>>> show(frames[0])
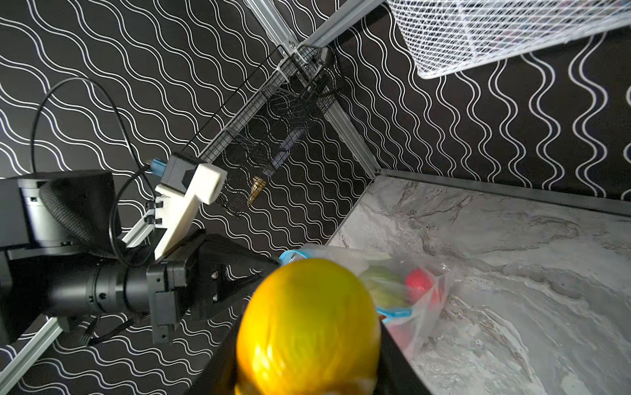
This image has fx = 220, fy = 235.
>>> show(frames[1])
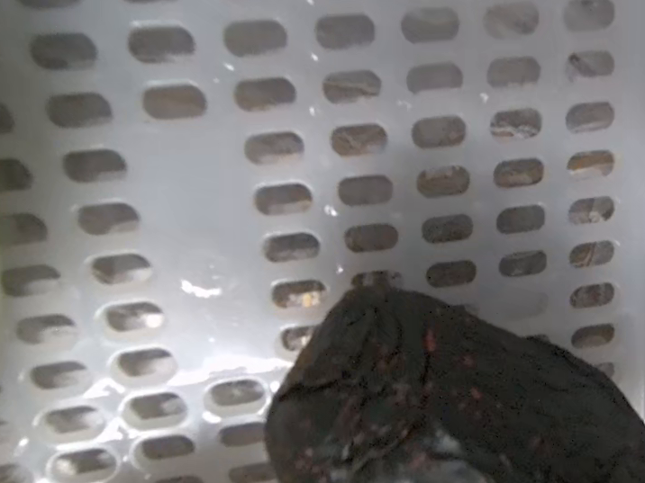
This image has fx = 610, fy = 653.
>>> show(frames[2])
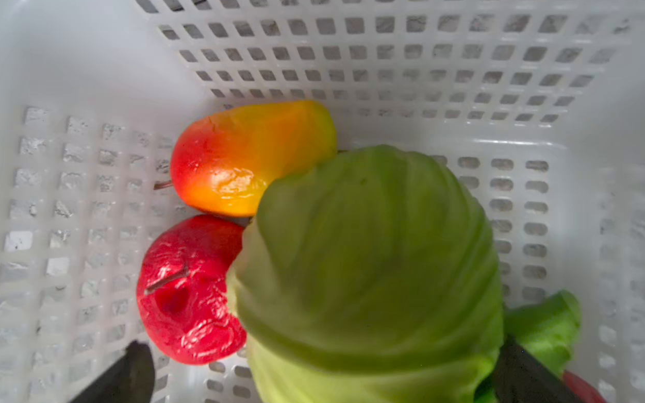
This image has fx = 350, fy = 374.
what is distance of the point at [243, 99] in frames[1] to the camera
About 12.1 cm.
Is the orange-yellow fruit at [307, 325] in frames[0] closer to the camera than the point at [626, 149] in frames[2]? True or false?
True.
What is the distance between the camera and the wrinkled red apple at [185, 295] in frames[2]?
About 14.9 cm.
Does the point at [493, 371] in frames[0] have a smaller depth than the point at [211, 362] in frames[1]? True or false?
False.
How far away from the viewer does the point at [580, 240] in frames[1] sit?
About 12.1 cm.
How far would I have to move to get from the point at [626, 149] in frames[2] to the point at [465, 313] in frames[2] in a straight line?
About 9.6 cm.
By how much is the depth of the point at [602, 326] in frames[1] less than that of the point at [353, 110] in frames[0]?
48.3 cm.
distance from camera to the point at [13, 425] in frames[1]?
About 14.5 cm.
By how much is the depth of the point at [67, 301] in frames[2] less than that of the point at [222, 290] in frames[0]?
8.0 cm.
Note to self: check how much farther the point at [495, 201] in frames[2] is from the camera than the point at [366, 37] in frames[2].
About 5.2 cm.
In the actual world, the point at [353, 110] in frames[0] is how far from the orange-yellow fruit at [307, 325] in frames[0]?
About 61.5 cm.
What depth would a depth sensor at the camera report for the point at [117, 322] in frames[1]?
About 13.7 cm.
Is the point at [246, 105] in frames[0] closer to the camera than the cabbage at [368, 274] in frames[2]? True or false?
False.
